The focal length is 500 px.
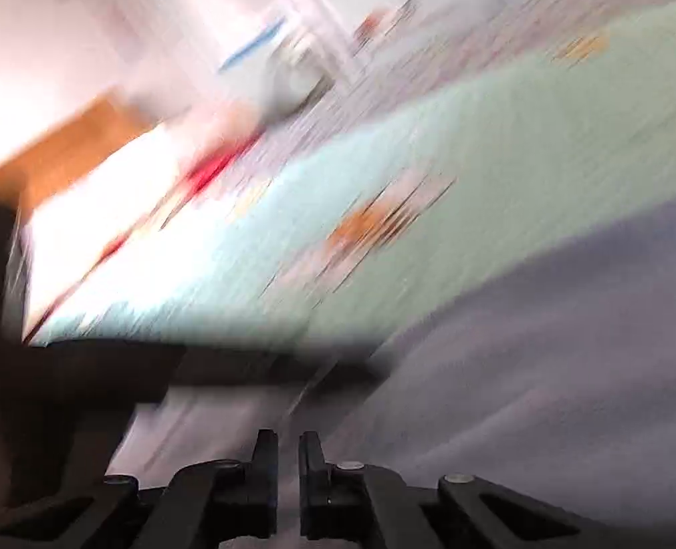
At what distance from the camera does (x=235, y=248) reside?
0.63 m

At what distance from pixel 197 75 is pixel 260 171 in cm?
183.5

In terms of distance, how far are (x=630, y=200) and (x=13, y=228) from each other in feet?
0.96

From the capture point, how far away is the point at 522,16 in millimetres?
950

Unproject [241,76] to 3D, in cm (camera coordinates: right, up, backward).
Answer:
(-48.6, 105.7, -246.1)

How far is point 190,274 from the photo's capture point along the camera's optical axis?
0.67 meters

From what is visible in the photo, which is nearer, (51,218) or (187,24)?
(51,218)

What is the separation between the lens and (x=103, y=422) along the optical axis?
0.15 m

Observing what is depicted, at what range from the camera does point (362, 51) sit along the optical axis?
86.87 inches

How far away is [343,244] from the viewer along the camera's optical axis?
0.43 m

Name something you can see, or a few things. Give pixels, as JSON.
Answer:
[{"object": "cloth", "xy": [589, 354]}]

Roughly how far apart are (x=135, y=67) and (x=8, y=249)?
241.5cm

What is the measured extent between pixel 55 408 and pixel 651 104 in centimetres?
42.6

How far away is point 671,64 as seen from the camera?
14.08 inches

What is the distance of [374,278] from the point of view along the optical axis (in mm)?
347

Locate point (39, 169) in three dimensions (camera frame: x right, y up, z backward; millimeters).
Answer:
(-1007, 384, -1464)

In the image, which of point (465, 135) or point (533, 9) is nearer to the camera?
point (465, 135)

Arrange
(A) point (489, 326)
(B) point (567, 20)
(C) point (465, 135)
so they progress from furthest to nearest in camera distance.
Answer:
(B) point (567, 20), (C) point (465, 135), (A) point (489, 326)
